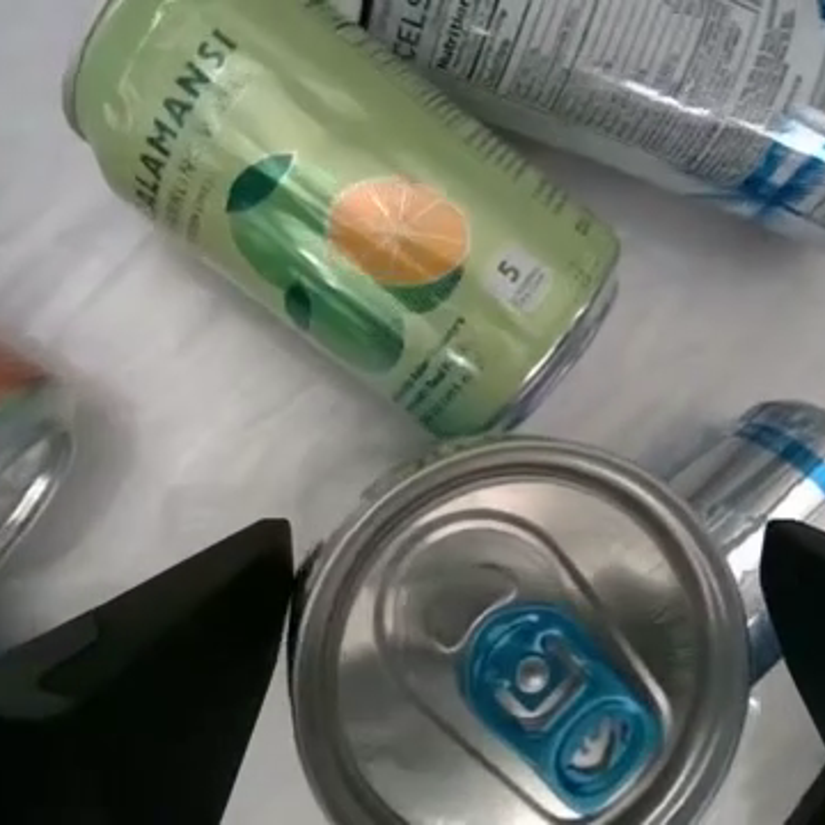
Which side of centre would the silver-blue can seen at (677, 92) appear on in a copy of this photo wrongly mirrored left-to-right twice, right or left?

right

If the robot clears objects from left to right in the image, which does it pick first, the silver-blue can seen at (677, 92) or the green can seen at (342, 218)?

the green can

If a horizontal line swept down the image from its top edge, which would it touch first, the green can seen at (342, 218) or the silver-blue can seen at (677, 92)?

the silver-blue can

